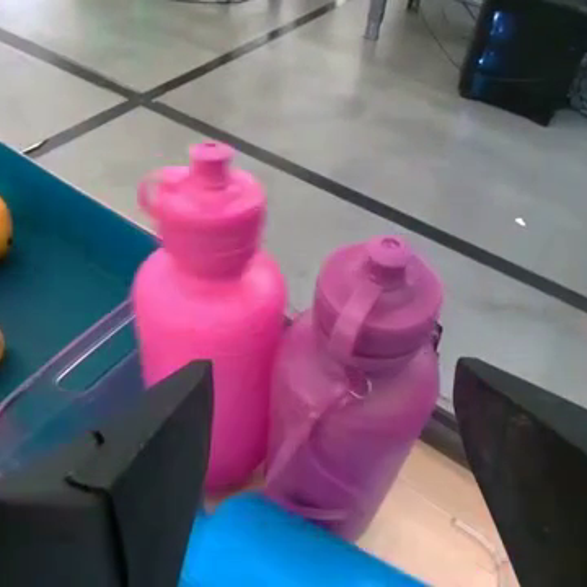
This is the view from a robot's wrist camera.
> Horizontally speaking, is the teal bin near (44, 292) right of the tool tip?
no
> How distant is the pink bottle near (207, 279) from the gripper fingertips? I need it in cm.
11.1 cm
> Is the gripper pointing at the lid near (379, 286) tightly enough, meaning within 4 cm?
yes
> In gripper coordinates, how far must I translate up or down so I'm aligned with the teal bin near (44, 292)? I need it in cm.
down: 8.8 cm
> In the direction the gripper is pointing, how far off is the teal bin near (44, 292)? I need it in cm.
28.2 cm
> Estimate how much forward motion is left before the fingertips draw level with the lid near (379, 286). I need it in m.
0.072 m
